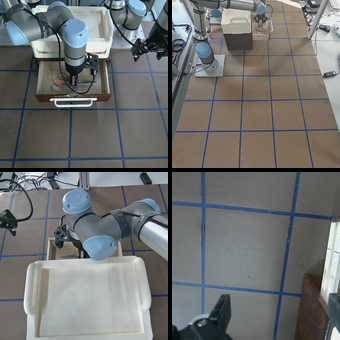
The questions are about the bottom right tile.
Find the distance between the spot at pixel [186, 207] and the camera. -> 44.9 centimeters
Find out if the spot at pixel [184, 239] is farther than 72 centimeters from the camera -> no
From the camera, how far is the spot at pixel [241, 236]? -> 45.7 centimeters
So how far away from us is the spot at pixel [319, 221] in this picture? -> 42.9 centimeters
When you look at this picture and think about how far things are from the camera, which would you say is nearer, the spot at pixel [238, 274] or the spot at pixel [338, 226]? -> the spot at pixel [338, 226]
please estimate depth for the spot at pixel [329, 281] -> 31.5 centimeters
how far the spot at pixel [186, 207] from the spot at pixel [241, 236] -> 16.3 centimeters
